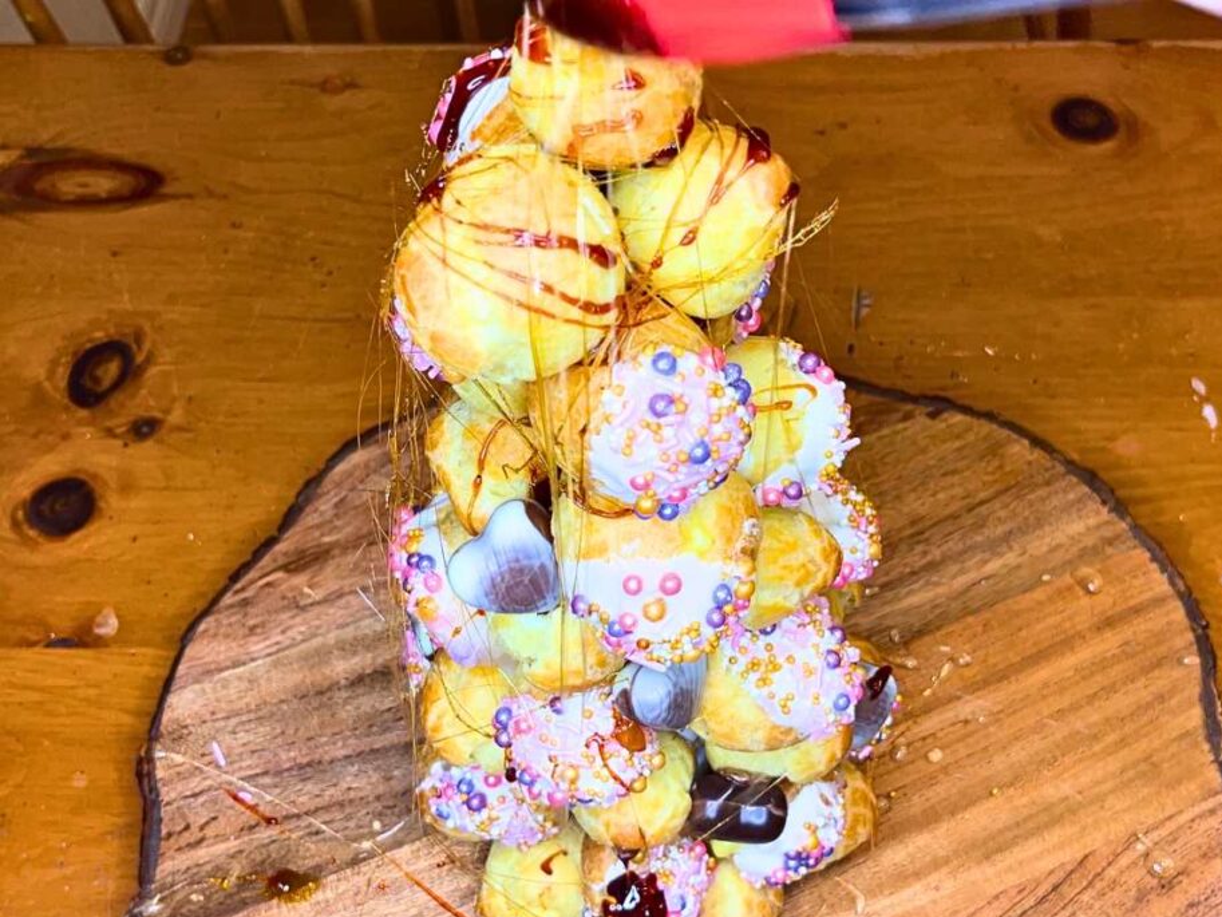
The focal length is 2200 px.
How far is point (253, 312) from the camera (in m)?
0.766
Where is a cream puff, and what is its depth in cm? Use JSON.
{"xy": [509, 267], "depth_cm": 49.0}
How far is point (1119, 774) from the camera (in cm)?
64.3
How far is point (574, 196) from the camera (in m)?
0.492
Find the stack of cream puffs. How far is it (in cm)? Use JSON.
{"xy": [627, 517], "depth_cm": 52.5}
